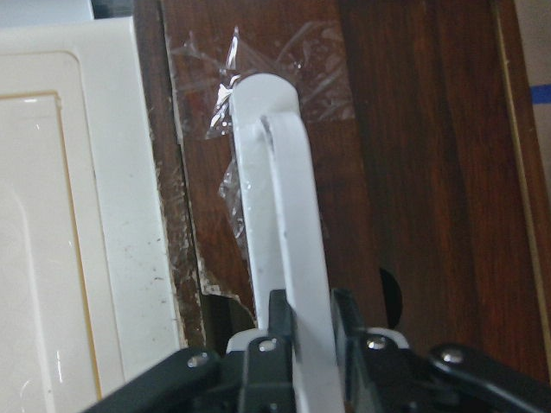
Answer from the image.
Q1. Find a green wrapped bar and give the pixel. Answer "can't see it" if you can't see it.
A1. can't see it

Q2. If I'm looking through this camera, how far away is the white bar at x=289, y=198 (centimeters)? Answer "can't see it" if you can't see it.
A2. 13.6cm.

